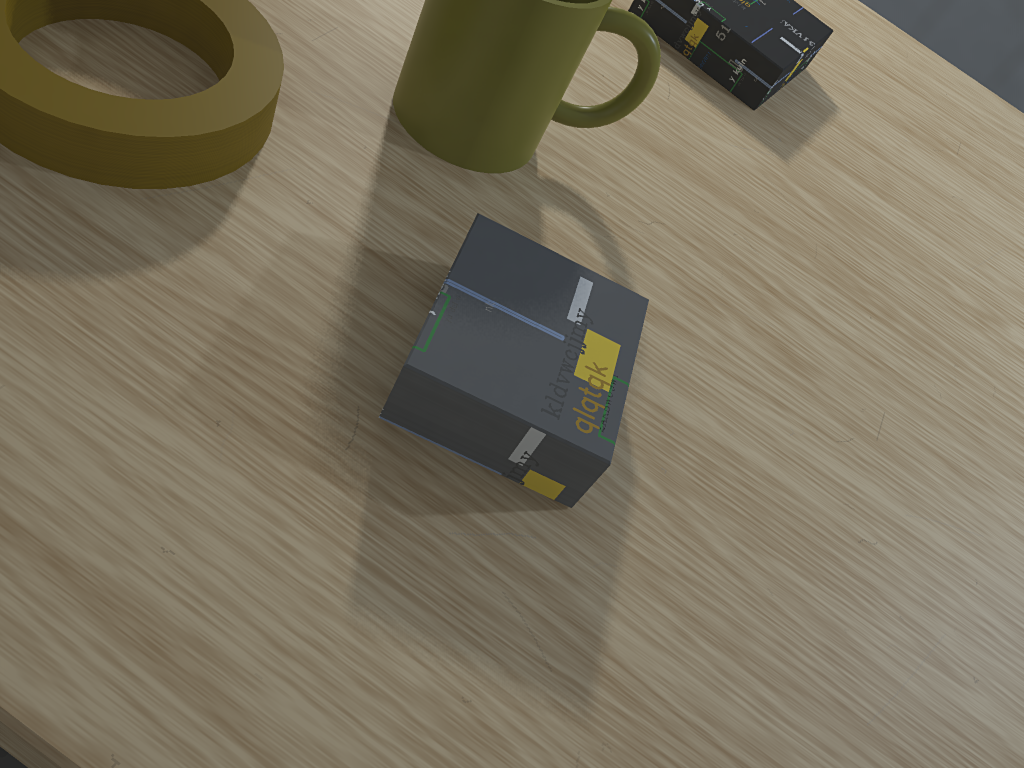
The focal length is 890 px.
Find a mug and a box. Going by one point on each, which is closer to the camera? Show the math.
Mug: at (509, 76), depth ≈ 35.3 cm
Box: at (522, 364), depth ≈ 29.1 cm
Depths: 29.1 < 35.3
Answer: box
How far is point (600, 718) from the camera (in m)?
0.263
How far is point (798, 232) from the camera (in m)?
0.462
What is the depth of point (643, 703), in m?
0.271
